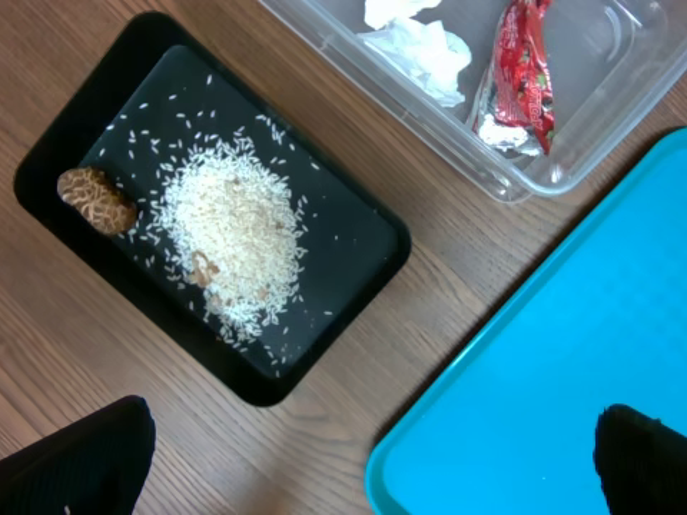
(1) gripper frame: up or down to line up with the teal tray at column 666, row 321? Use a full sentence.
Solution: For pointing at the teal tray at column 666, row 321, the required vertical shift in the tool frame is down.
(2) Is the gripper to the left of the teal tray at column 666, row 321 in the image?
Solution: Yes.
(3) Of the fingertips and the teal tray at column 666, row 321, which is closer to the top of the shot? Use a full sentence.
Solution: The teal tray at column 666, row 321 is nearer the top of the shot than the fingertips.
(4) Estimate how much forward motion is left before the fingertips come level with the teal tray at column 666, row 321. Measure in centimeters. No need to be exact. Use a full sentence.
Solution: Moving straight along its axis, the tool tip reaches the level of the teal tray at column 666, row 321 after 25 centimeters.
